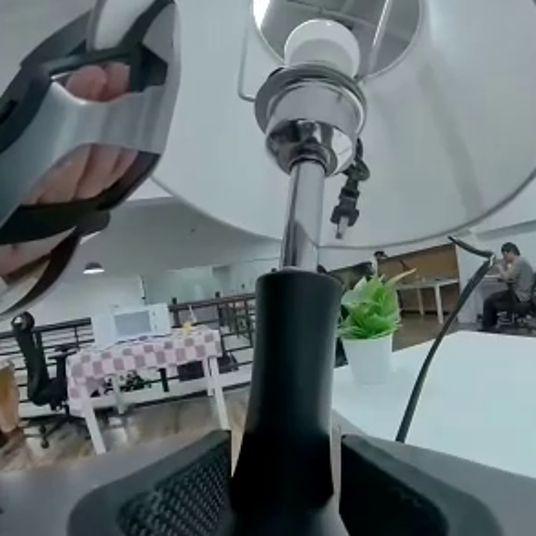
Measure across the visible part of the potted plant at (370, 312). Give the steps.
True size ≈ 23.0 cm
Edges: (356, 380), (378, 275)
Size in the image = √((378 - 356)² + (380 - 275)²) = 107 px
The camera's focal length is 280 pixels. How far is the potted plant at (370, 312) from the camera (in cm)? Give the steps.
Distance from the camera = focal length × true size / size in the image = 280 × 23.0 / 107 = 60.2 cm
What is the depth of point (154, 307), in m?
2.082
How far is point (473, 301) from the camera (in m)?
4.054
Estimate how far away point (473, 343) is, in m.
0.703
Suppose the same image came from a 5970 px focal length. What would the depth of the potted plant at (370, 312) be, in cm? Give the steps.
Distance from the camera = focal length × true size / size in the image = 5970 × 23.0 / 107 = 1283.3 cm
